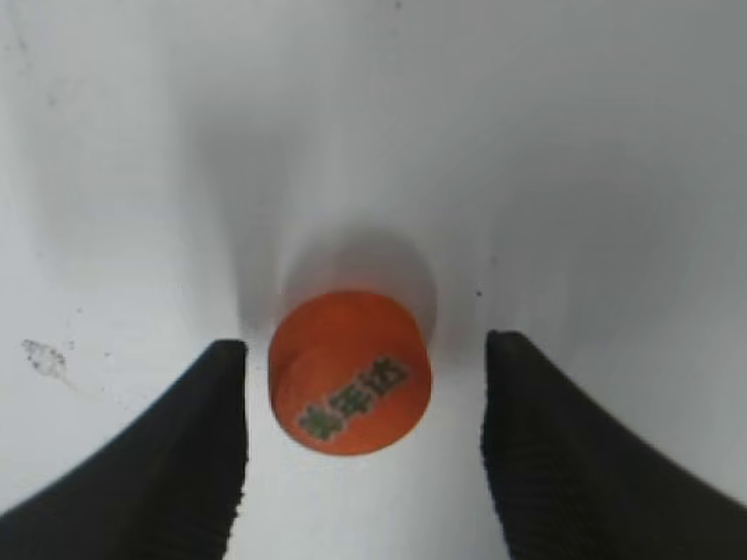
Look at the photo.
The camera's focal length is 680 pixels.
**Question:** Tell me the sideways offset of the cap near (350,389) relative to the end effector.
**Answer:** left: 0.3cm

